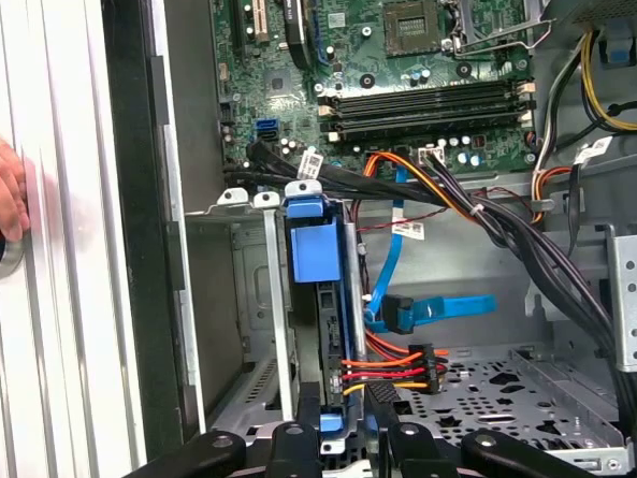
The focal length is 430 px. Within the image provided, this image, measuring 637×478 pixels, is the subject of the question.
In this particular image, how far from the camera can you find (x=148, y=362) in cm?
19.1

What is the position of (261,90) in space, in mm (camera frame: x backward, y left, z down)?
(-341, 46, -119)

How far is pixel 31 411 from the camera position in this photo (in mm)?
385

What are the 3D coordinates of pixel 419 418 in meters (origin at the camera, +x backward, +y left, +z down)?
(-0.252, -0.060, 0.107)

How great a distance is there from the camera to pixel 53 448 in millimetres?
384

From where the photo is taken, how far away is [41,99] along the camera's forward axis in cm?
37.6

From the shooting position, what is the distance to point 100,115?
0.37m

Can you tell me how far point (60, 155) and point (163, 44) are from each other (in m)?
0.24

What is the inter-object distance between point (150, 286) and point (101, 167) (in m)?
0.23

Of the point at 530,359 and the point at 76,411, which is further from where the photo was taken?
the point at 76,411

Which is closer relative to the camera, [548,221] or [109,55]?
[109,55]

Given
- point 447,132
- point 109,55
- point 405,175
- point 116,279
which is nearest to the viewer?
point 109,55

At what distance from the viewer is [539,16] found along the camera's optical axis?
300 millimetres

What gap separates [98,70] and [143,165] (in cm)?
24.6

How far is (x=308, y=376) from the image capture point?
20.7 cm

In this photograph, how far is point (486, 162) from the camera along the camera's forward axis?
329 millimetres

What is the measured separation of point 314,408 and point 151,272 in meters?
0.10
